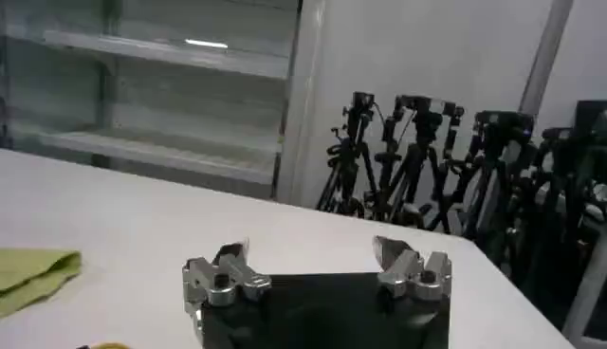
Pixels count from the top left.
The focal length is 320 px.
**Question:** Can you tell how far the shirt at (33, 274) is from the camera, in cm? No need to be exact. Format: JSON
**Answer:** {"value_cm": 31}

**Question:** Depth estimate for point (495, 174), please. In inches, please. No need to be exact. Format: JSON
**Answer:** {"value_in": 47}

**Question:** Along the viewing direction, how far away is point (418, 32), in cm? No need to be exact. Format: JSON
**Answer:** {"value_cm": 148}

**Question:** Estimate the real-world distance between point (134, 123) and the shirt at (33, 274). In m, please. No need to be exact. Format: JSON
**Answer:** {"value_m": 1.36}

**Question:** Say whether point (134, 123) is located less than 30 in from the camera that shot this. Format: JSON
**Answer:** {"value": false}

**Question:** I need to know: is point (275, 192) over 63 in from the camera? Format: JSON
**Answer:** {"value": false}

